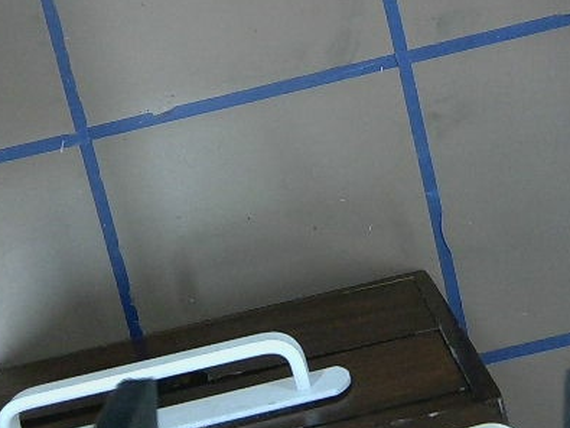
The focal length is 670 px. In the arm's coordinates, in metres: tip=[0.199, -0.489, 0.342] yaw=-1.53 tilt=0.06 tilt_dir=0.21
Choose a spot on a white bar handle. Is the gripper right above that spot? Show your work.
White bar handle: pixel (263, 344)
Going straight down, the gripper lands at: (329, 198)
Error right in the image ≈ -0.039 m
Error up in the image ≈ -0.055 m
Image right, in the arm's axes = (cos(yaw), sin(yaw)) = (cos(-1.53), sin(-1.53)) = (0.041, -0.999)
Image up, in the arm's axes = (-sin(yaw), cos(yaw)) = (0.999, 0.041)
Move = error right * image right + error up * image up = -0.039 * (0.041, -0.999) + (-0.055) * (0.999, 0.041) = (-0.057, 0.037) m
Goal = tip + move = (0.199, -0.489) + (-0.057, 0.037) = (0.142, -0.452) m
Length of the move = sqrt((-0.057)^2 + 0.037^2) = 0.068 m
Lined up (within 0.02 m)? 0.068 >= 0.02, so no
